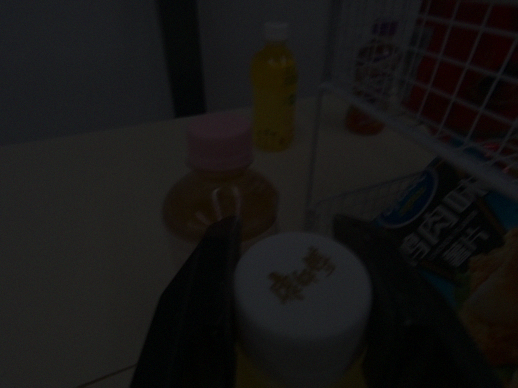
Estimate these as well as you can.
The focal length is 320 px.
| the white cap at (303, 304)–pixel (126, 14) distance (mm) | 660 |
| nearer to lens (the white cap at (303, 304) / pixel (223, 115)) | white cap at (303, 304) |
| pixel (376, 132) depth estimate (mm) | 490 |
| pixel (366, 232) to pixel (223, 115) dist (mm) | 93 |
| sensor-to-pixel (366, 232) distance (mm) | 82 |
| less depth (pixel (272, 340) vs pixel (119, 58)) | pixel (272, 340) |
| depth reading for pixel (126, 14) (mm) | 567 |
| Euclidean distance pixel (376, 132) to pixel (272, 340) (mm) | 479 |
